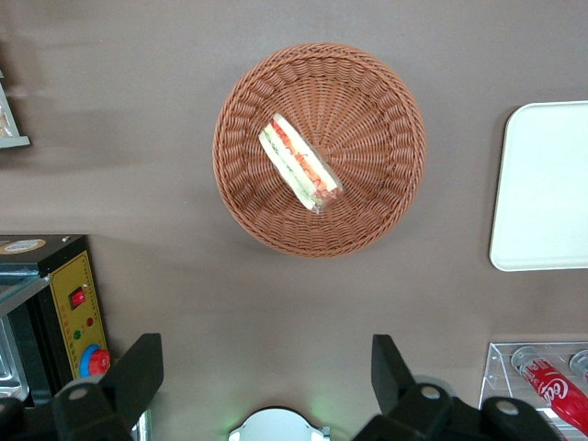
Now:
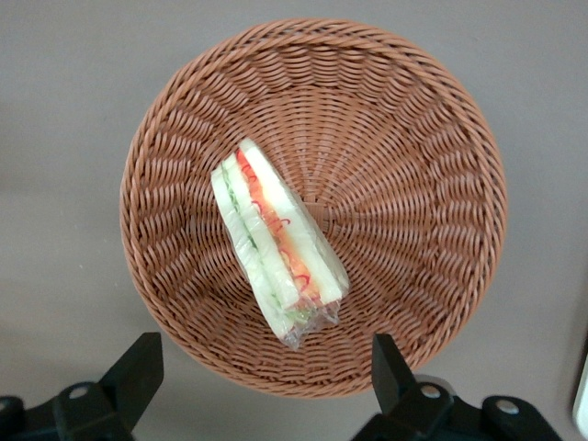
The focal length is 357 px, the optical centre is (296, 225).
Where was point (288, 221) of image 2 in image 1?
[306, 155]
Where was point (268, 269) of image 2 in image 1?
[300, 179]
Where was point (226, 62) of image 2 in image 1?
[263, 73]
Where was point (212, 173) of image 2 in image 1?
[259, 135]
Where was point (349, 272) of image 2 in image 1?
[344, 184]
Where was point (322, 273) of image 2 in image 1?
[327, 177]
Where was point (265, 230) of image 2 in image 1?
[294, 161]
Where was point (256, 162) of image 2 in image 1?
[284, 126]
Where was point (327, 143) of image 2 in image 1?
[322, 110]
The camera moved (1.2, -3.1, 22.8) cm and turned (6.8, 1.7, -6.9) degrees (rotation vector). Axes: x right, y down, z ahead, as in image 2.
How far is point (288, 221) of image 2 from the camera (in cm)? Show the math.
Same point in image 1: (306, 155)
Lens distortion: small
Corrected for the turn = (306, 155) rotated by (-6.8, -1.7, 6.9) degrees = (301, 199)
Parallax in y = 199 - 221 = -22 px
Pixels from centre = 199 - 225 = -26 px
Depth = (focal length * move down - pixels from centre * move ahead) / parallax = (357 * (-3.1) - (-26) * 22.8) / (-22) = (-1106.7 - (-592.8)) / (-22) = -513.9 / (-22) = 23.4 cm
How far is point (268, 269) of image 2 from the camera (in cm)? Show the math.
Same point in image 1: (300, 179)
Lens distortion: small
Corrected for the turn = (300, 179) rotated by (-6.8, -1.7, 6.9) degrees = (292, 222)
Parallax in y = 222 - 269 = -47 px
Pixels from centre = 222 - 225 = -3 px
Depth = (focal length * move down - pixels from centre * move ahead) / parallax = (357 * (-3.1) - (-3) * 22.8) / (-47) = (-1106.7 - (-68.4)) / (-47) = -1038.3 / (-47) = 22.1 cm
